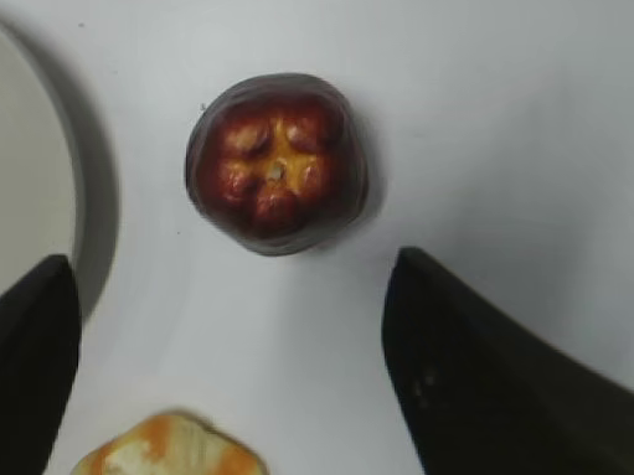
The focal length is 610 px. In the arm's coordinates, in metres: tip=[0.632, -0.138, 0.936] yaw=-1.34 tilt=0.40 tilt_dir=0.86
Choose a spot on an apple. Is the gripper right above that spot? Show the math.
Apple: at (274, 163)
Going straight down, the gripper lands at: (286, 229)
Offset right in the image ≈ -0.003 m
Offset up in the image ≈ 0.020 m
Image right, in the arm's axes = (cos(yaw), sin(yaw)) = (cos(-1.34), sin(-1.34)) = (0.229, -0.973)
Image up, in the arm's axes = (-sin(yaw), cos(yaw)) = (0.973, 0.229)
Move = offset right · image right + offset up · image up = -0.003 · (0.229, -0.973) + 0.020 · (0.973, 0.229) = (0.019, 0.007) m
Target = tip + move = (0.632, -0.138) + (0.019, 0.007) = (0.651, -0.131) m
Length of the move = √(0.019² + 0.007²) = 0.02025 m
Lined up (within 0.02 m)? 0.02025 ≥ 0.02, so no
